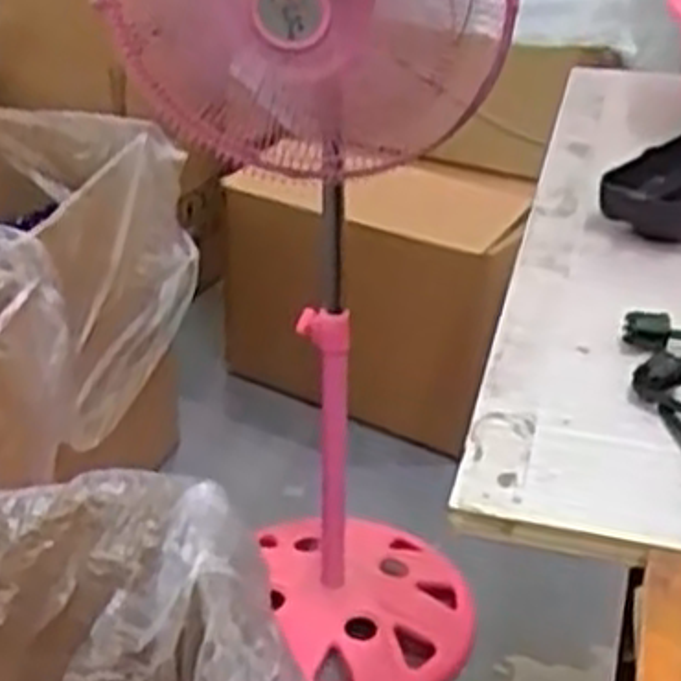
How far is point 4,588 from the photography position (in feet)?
2.75

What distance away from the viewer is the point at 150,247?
4.859 feet

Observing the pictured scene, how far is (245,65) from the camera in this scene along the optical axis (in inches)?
41.33

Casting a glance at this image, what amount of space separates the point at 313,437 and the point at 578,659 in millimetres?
496

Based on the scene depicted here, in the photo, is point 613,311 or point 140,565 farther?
point 140,565

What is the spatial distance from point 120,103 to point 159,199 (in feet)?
0.95

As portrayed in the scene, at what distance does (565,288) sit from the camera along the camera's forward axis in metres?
0.57

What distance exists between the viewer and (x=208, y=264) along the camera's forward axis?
1819 mm

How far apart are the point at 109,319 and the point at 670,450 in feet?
3.48

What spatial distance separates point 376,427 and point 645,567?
1.31 meters

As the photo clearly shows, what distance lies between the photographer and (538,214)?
633 millimetres

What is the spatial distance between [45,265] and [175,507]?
44.2 centimetres

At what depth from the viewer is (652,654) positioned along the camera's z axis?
1.221ft

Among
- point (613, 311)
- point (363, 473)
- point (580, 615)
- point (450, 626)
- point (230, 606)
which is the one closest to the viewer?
point (613, 311)

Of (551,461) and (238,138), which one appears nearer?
(551,461)

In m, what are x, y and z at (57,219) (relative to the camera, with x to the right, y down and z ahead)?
(-0.292, -0.124, 1.278)

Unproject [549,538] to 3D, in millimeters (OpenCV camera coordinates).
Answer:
(69, 65, 430)

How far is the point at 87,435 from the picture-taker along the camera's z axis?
1361 mm

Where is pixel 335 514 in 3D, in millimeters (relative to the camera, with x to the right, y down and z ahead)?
(-6, 187, 1371)

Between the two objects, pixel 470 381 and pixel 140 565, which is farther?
pixel 470 381

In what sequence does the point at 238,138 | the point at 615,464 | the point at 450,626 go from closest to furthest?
the point at 615,464
the point at 238,138
the point at 450,626

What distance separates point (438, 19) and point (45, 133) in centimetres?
65.4

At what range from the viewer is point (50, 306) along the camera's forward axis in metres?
1.14
